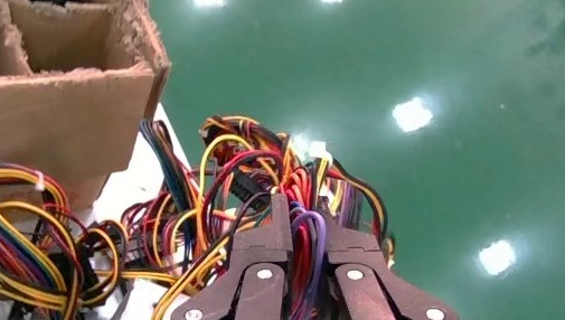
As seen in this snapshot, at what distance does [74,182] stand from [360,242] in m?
0.379

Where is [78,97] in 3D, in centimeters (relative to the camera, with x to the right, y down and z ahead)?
(-15.0, -4.5, 36.0)

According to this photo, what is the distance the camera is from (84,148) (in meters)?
0.409

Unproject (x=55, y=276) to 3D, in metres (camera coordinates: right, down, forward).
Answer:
(-0.120, 0.062, 0.250)

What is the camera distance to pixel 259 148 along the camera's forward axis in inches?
16.12

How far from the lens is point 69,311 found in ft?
0.851

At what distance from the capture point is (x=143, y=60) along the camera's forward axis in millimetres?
410

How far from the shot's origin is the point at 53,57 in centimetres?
44.7

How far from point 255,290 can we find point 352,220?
27.7cm

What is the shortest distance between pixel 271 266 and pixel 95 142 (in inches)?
13.19

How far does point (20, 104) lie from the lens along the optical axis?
0.338m

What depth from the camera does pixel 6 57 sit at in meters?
0.368

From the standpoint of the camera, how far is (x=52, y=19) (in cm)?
41.7

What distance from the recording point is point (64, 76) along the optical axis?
0.345 meters

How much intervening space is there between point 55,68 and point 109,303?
0.816ft

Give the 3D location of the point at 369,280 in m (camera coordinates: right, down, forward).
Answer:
(0.020, 0.028, 0.111)

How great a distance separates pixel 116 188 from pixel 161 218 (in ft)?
0.740
